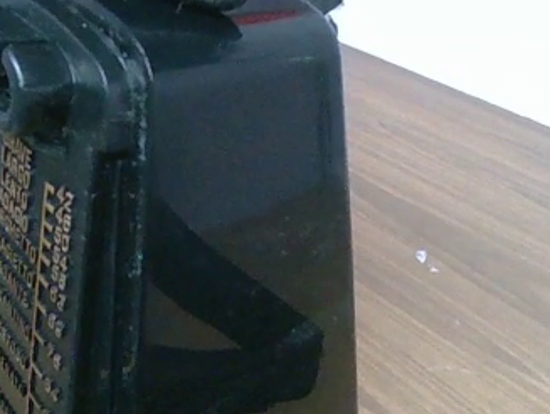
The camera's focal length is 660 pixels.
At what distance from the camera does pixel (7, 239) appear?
approximately 79 mm
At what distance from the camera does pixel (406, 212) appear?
approximately 428 mm
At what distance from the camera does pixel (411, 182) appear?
approximately 464 mm
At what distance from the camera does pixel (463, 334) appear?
approximately 337 mm
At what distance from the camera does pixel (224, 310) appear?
approximately 71 mm
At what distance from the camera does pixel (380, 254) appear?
approximately 385 mm
